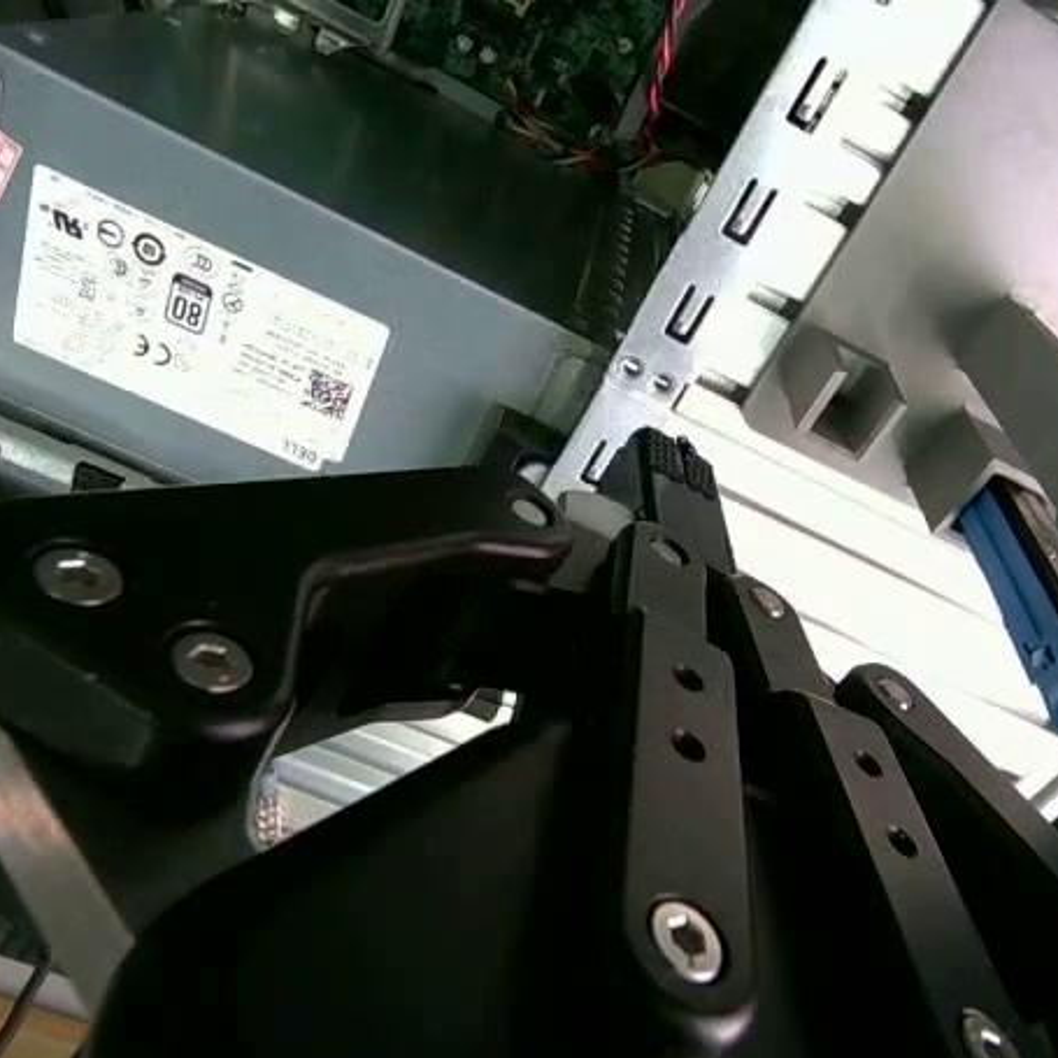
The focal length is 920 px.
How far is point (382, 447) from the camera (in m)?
0.216
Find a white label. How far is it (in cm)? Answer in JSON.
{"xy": [131, 301], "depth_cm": 20.0}
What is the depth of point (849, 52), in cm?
15.3
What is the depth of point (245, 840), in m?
0.072
